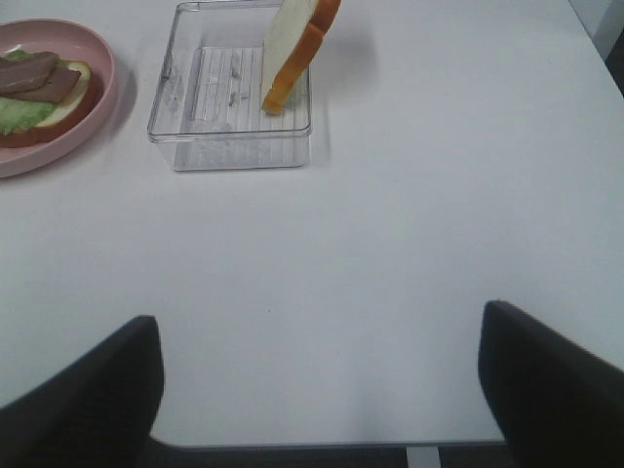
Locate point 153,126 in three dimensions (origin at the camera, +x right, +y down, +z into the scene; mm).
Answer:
(-129, -73, 398)

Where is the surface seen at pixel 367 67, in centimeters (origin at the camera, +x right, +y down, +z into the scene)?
(5.7, -15.4, 50.5)

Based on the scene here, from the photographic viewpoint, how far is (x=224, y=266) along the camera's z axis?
1.236ft

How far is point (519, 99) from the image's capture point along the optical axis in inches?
18.59

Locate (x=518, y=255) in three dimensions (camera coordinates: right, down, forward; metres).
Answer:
(0.158, 0.030, 0.375)

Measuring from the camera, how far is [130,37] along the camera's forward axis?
54.4 centimetres

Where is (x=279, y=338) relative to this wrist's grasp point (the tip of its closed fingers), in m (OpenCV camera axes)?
(-0.023, 0.055, 0.223)

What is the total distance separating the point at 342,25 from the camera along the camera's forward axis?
0.546 metres

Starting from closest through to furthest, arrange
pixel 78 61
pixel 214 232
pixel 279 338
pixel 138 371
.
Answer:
pixel 138 371, pixel 279 338, pixel 214 232, pixel 78 61

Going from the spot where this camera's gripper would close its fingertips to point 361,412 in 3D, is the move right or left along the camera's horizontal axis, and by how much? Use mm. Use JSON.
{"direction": "right", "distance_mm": 31}

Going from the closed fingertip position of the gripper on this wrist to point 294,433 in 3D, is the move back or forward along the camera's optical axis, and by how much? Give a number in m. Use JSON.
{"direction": "forward", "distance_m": 0.188}

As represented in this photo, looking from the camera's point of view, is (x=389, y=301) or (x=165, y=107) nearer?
(x=389, y=301)

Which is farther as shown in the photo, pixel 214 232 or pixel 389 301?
pixel 214 232

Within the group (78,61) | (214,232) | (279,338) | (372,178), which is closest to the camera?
(279,338)

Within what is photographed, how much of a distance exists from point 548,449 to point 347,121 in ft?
1.293

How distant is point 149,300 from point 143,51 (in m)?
0.300

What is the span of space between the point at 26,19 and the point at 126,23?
0.099 metres

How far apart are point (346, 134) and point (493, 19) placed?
23.7 centimetres

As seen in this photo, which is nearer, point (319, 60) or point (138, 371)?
point (138, 371)

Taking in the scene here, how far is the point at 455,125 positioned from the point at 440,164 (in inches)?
2.03

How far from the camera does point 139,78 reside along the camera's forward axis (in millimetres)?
505

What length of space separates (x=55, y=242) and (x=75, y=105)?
0.133 meters

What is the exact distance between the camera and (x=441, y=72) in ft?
1.633

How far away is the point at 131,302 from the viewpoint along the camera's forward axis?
1.188 feet

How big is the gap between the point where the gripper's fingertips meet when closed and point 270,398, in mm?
220

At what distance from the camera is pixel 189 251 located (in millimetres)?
385

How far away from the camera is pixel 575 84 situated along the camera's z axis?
1.580ft
